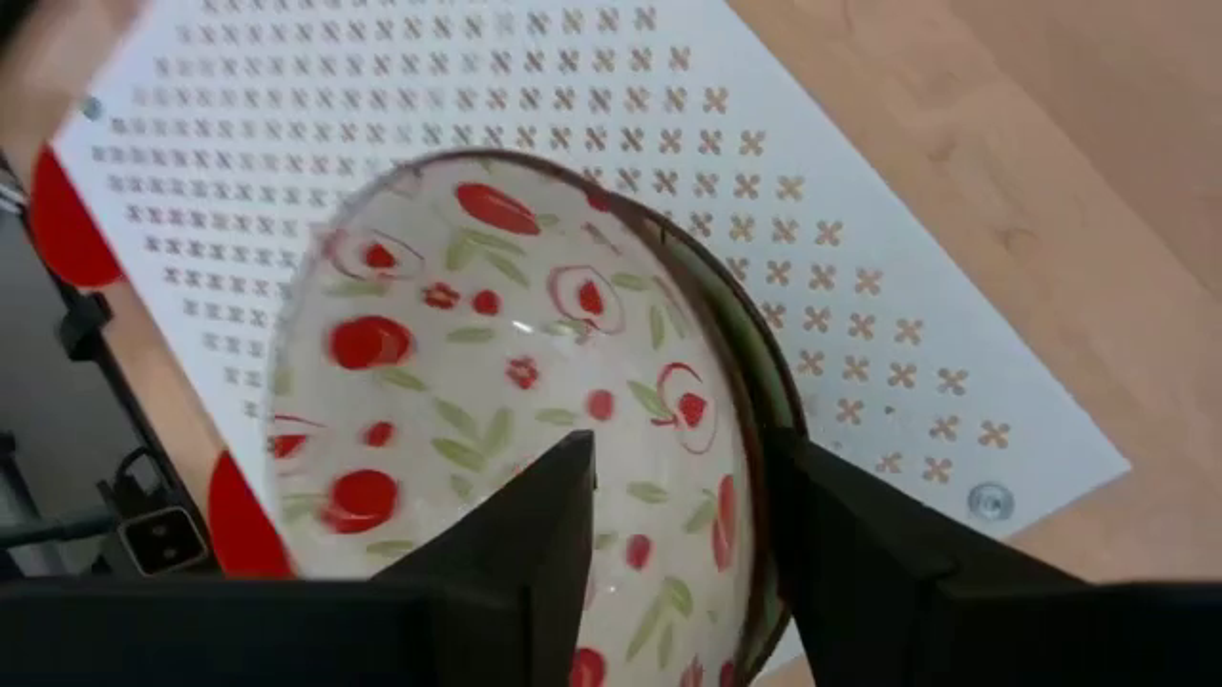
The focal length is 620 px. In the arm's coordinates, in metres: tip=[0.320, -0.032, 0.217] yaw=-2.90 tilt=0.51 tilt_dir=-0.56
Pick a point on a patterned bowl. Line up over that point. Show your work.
Patterned bowl: pixel (430, 273)
Spot straight below the gripper: (735, 415)
Gap right in the image ≈ -0.056 m
Gap up in the image ≈ 0.034 m
Image right, in the arm's axes = (cos(yaw), sin(yaw)) = (cos(-2.90), sin(-2.90)) = (-0.971, -0.239)
Image up, in the arm's axes = (-sin(yaw), cos(yaw)) = (0.239, -0.971)
Move = gap right × image right + gap up × image up = -0.056 × (-0.971, -0.239) + 0.034 × (0.239, -0.971) = (0.063, -0.020) m
Target = tip + move = (0.320, -0.032) + (0.063, -0.020) = (0.383, -0.052) m
Length of the move = √(0.063² + (-0.020)²) = 0.066 m
Already lined up (within 0.02 m)? 0.066 ≥ 0.02, so no
